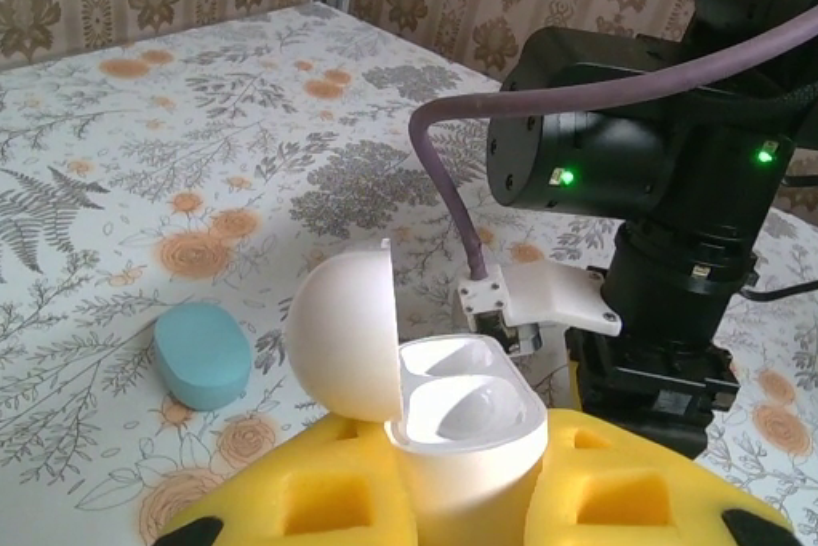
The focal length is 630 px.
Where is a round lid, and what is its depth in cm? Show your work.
Pixel: (343, 317)
Endpoints: (336, 256), (346, 416)
Apparent size = √((346 − 336)² + (416 − 256)²) = 160 px
Real size ≈ 2.0 cm
Depth = focal length × real size / apparent size = 630 × 2.0 / 160 = 7.9 cm
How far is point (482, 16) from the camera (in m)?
0.824
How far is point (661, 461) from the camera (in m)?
0.074
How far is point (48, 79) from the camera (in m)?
0.519
